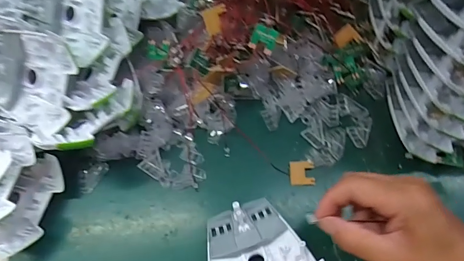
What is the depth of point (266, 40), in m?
0.345
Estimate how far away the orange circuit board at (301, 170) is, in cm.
36.5
